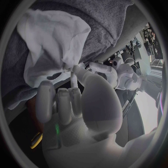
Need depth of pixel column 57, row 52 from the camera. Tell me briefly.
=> 0.06 m from the camera.
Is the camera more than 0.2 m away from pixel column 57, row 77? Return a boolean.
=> false
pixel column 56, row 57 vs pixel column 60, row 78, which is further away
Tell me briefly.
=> That's pixel column 60, row 78.
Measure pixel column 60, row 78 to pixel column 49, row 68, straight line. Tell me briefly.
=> About 0.08 m.
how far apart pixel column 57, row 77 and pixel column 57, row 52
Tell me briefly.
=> Looks like 0.09 m.
